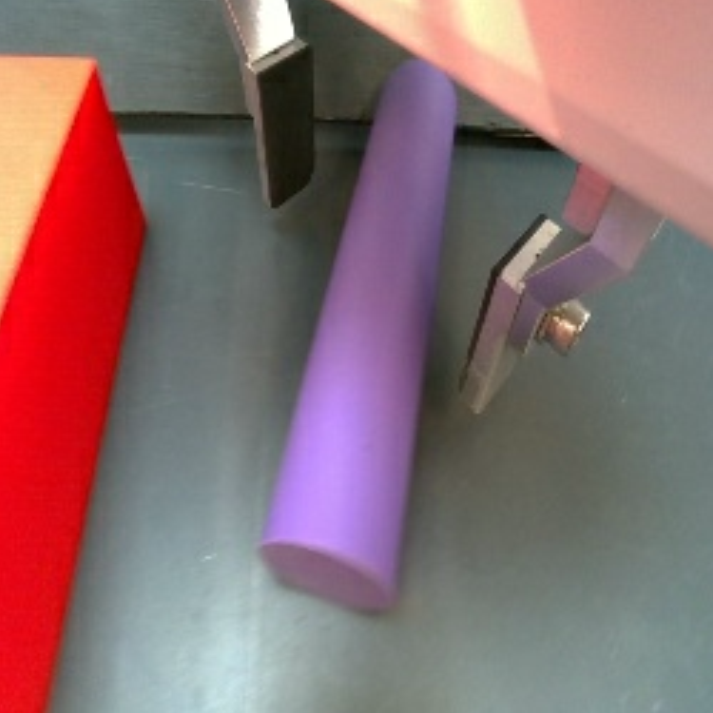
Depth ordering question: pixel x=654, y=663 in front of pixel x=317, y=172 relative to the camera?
Yes.
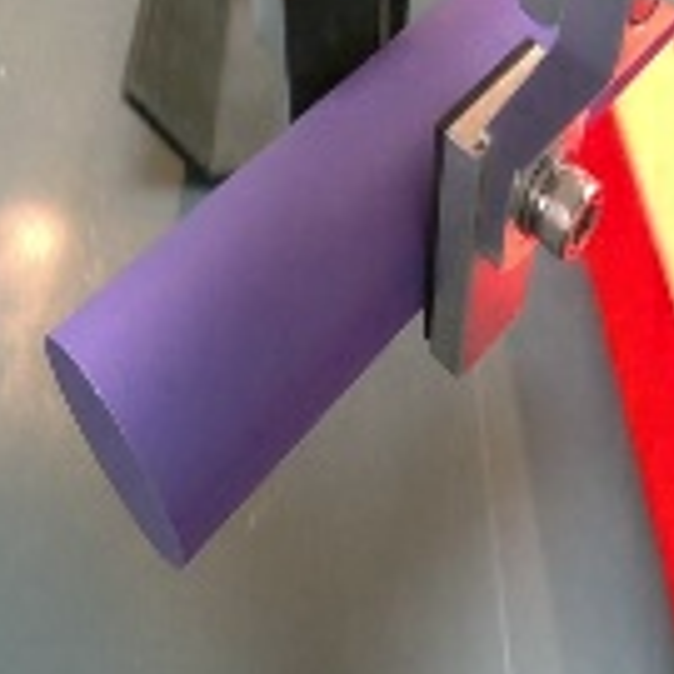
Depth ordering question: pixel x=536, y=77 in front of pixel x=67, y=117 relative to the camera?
Yes.
